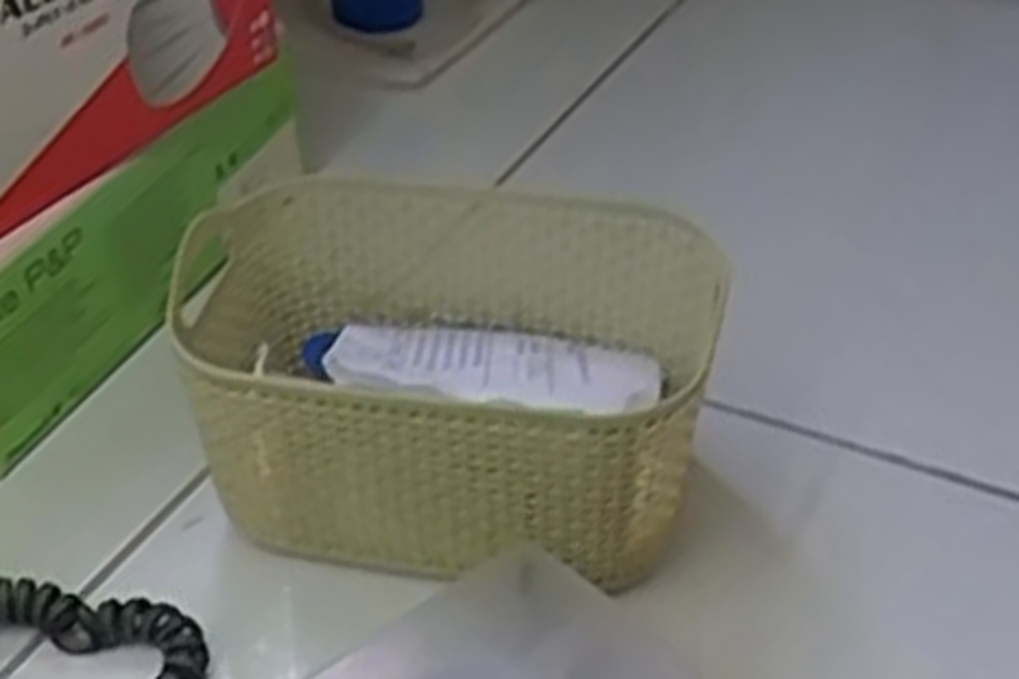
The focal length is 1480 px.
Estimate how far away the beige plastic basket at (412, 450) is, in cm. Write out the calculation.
Edge pixels: (165, 323), (723, 323)
Actual size ≈ 18.7 cm
Size in the image = 723 − 165 = 558 px
Depth = focal length × actual size ÷ size in the image = 1480 × 18.7 ÷ 558 = 49.6 cm
